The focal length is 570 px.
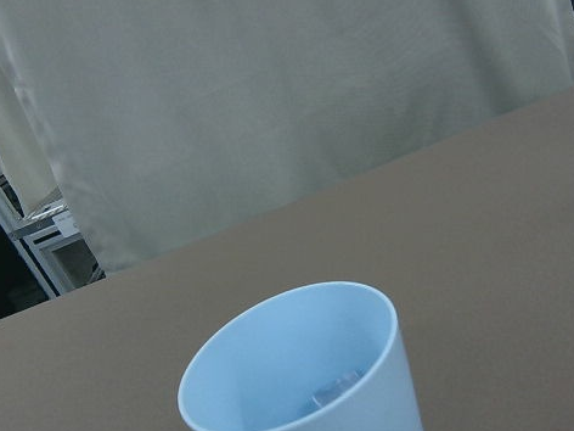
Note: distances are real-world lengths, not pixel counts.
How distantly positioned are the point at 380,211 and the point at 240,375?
0.27 m

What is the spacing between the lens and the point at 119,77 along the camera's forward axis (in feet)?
3.42

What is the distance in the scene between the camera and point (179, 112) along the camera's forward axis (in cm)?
106.7

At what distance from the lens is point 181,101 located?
3.483ft

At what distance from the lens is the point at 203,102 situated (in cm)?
106.6

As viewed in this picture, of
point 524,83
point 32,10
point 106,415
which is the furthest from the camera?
point 524,83

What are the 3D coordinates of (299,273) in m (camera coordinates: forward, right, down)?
(0.426, 0.010, 0.044)

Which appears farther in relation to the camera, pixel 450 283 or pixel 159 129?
pixel 159 129

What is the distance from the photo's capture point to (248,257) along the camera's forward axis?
0.50 meters

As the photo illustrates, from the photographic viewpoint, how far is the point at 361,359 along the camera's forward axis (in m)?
0.21

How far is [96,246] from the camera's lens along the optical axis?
1.13 metres

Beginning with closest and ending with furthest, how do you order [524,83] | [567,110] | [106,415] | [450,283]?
1. [450,283]
2. [106,415]
3. [567,110]
4. [524,83]

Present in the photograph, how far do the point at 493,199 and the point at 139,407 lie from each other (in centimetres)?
27.5

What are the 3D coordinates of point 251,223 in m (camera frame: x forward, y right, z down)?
(0.576, -0.036, 0.008)

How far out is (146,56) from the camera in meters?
1.03

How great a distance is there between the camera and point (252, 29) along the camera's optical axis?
103.9 centimetres

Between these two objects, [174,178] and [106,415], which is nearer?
[106,415]

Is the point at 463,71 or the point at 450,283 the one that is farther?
the point at 463,71

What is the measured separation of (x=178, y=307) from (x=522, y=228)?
0.28m

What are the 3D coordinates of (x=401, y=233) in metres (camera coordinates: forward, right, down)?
(0.406, 0.083, 0.013)

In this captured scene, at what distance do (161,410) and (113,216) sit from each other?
2.683 ft

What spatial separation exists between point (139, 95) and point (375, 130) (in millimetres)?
448

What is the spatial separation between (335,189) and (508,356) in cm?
31.6
